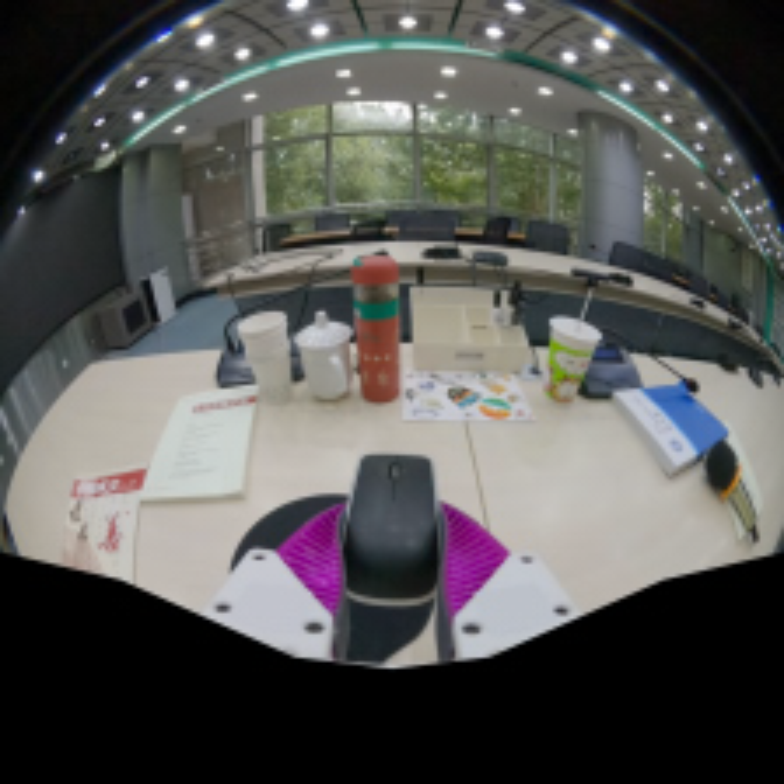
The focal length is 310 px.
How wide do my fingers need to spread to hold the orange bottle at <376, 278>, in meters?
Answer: Something like 0.055 m.
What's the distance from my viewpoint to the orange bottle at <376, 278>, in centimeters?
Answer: The orange bottle at <376, 278> sits about 38.7 cm away.
